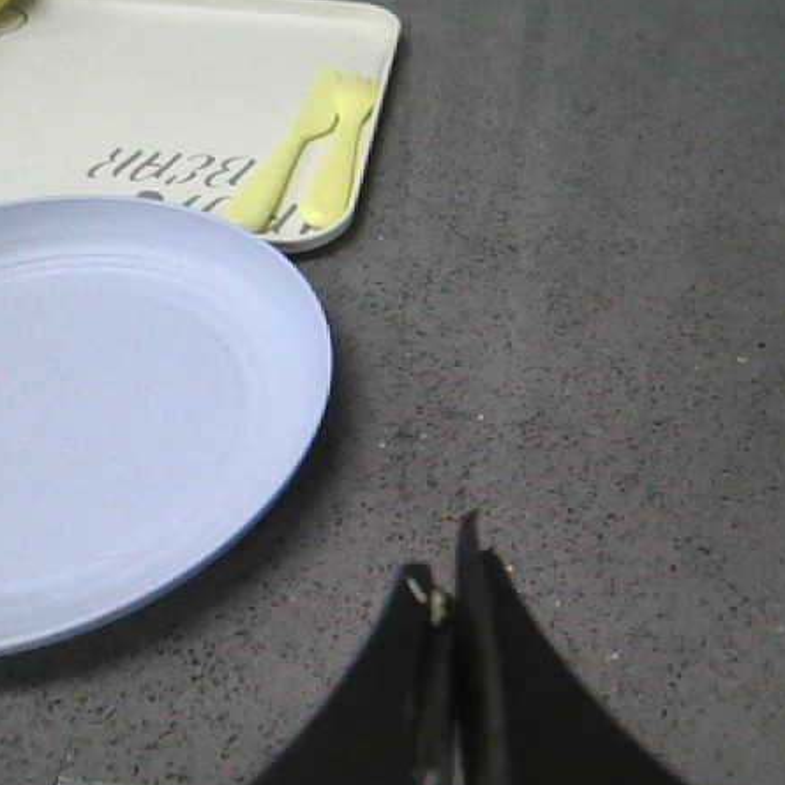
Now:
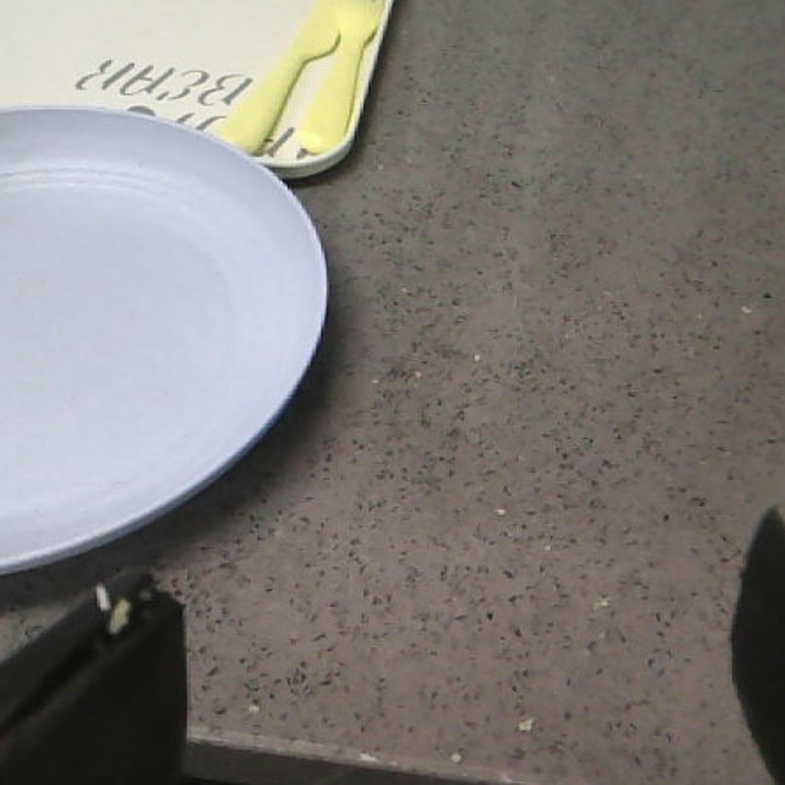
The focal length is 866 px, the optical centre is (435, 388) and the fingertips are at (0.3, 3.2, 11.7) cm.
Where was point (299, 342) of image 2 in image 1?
[306, 412]
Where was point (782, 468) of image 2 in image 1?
out of view
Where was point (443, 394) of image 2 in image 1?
[449, 454]
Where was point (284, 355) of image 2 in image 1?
[292, 425]
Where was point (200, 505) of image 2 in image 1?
[215, 574]
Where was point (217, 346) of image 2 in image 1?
[228, 419]
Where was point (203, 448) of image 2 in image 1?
[216, 519]
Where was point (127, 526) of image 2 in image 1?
[144, 599]
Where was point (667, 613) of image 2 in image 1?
[678, 663]
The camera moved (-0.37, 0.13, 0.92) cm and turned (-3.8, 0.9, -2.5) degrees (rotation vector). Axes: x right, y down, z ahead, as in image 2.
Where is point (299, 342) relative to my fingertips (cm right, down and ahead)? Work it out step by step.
In image 1: (306, 412)
Lens distortion: small
With the camera's turn undone = (306, 412) rotated by (3.8, -0.9, 2.5) degrees = (292, 349)
Parallax in x = 292 - 299 = -7 px, too small to triangulate
Estimated depth: about 31.0 cm
Right of the camera = (x - centre x) * depth / focal length = (299 - 435) * 31.0 / 866 = -4.9 cm
Down from the camera = (y - centre y) * depth / focal length = (342 - 388) * 31.0 / 866 = -1.6 cm
From the fingertips = (right, down, depth) - fingertips = (-4.9, -1.6, 31.0) - (0.3, 3.2, 11.7) = (-5.2, -4.8, 19.3) cm
If I closed now, would that point be between the fingertips? no
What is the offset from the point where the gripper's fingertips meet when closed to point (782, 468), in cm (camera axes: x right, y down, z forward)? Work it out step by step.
In image 1: out of view, so can't triangulate
Estimated depth: about 32.1 cm
Right of the camera: about 12.7 cm
Down from the camera: about 2.9 cm
From the fingertips = (right, down, depth) - fingertips = (12.7, 2.9, 32.1) - (0.3, 3.2, 11.7) = (12.4, -0.3, 20.4) cm
If I closed now, would that point be between the fingertips? no
